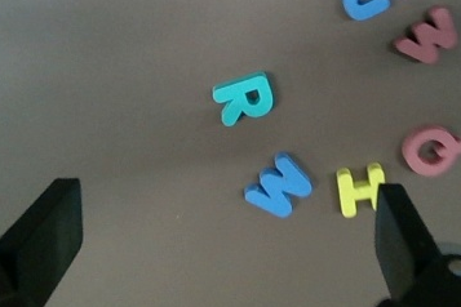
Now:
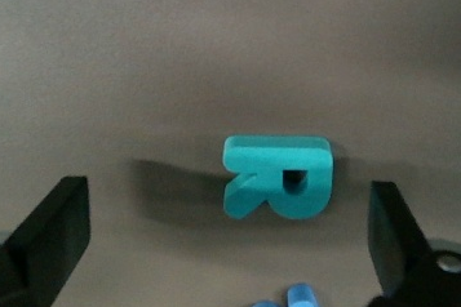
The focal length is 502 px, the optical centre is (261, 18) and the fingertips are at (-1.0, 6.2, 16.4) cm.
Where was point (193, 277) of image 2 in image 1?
[222, 167]
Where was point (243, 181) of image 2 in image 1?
[228, 105]
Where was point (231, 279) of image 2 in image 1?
[242, 161]
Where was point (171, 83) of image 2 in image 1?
[173, 69]
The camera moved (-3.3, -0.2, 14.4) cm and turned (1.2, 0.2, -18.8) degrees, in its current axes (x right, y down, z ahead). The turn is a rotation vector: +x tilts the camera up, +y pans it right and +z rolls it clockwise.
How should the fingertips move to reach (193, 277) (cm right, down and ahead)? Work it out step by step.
Same point in image 1: (222, 167)
Lens distortion: small
With the camera's turn undone = (222, 167) rotated by (-1.2, -0.2, 18.8) degrees = (172, 157)
Parallax in y = 157 − 277 = -120 px
Pixels from centre = 157 − 18 = 139 px
Depth = (focal length × move down − pixels from centre × move ahead) / parallax = (502 × (-0.2) − 139 × 14.4) / (-120) = (-100.4 − 2001.6) / (-120) = -2102 / (-120) = 17.5 cm
Right of the camera = (x − centre x) × depth / focal length = (193 − 261) × 17.5 / 502 = -2.4 cm
Down from the camera = (y − centre y) × depth / focal length = (277 − 18) × 17.5 / 502 = 9.0 cm
Offset = (right, down, depth) − fingertips = (-2.4, 9.0, 17.5) − (-1.0, 6.2, 16.4) = (-1.4, 2.8, 1.1) cm
Is that point where the fingertips would close? no
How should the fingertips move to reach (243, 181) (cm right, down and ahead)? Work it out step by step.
Same point in image 1: (228, 105)
Lens distortion: small
With the camera's turn undone = (228, 105) rotated by (-1.2, -0.2, 18.8) degrees = (198, 100)
Parallax in y = 100 − 181 = -81 px
Pixels from centre = 100 − 18 = 82 px
Depth = (focal length × move down − pixels from centre × move ahead) / parallax = (502 × (-0.2) − 82 × 14.4) / (-81) = (-100.4 − 1180.8) / (-81) = -1281.2 / (-81) = 15.8 cm
Right of the camera = (x − centre x) × depth / focal length = (243 − 261) × 15.8 / 502 = -0.6 cm
Down from the camera = (y − centre y) × depth / focal length = (181 − 18) × 15.8 / 502 = 5.1 cm
Offset = (right, down, depth) − fingertips = (-0.6, 5.1, 15.8) − (-1.0, 6.2, 16.4) = (0.4, -1.1, -0.6) cm
Is that point where the fingertips would close? maybe
